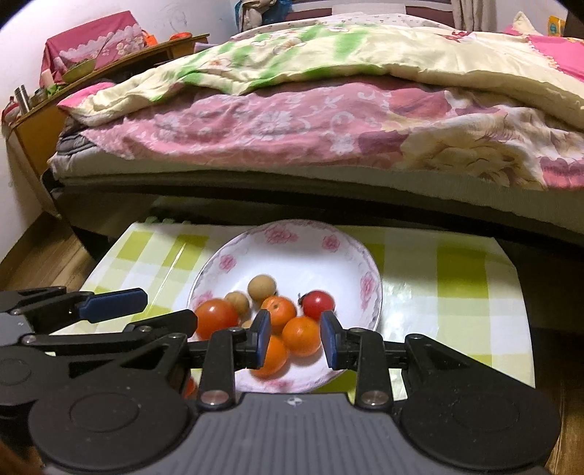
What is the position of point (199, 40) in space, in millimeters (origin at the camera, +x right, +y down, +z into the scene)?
(-603, -1355, 1255)

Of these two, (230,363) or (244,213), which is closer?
(230,363)

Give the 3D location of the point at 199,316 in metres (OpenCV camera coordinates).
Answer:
(-0.080, 0.052, 0.214)

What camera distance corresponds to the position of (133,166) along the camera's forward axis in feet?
1.217

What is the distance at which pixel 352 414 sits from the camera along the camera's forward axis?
50 mm

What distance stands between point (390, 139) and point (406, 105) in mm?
50

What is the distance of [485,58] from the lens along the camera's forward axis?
0.666 ft

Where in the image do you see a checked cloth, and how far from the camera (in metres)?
[456, 292], 0.225 metres

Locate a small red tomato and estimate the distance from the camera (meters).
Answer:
[318, 304], 0.224 meters

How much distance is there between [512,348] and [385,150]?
0.209 m

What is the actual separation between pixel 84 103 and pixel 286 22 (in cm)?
56.5

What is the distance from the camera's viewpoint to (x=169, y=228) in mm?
376

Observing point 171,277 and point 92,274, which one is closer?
point 171,277

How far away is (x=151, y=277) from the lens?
32.1 centimetres

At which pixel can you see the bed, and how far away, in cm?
(328,121), 22.3 cm

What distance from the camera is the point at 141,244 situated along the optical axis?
368mm

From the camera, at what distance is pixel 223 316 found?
21.3 centimetres

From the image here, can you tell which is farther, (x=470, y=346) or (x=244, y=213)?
(x=244, y=213)

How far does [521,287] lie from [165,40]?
244.0 cm

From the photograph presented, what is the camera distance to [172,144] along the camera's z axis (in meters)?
0.291
